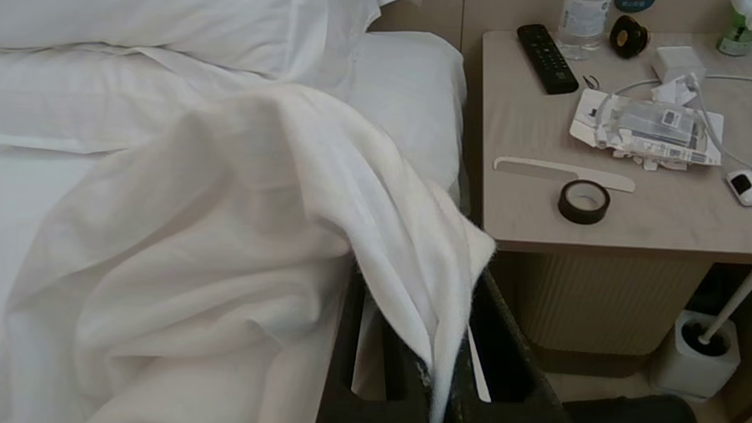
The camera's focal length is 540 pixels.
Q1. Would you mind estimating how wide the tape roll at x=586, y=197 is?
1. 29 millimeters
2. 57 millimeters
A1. 2

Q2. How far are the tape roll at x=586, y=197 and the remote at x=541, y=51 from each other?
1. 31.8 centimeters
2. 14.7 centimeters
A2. 1

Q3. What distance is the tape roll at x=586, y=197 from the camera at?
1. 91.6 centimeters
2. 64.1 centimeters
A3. 2

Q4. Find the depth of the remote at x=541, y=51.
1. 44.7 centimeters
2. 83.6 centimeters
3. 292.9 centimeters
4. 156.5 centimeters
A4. 2

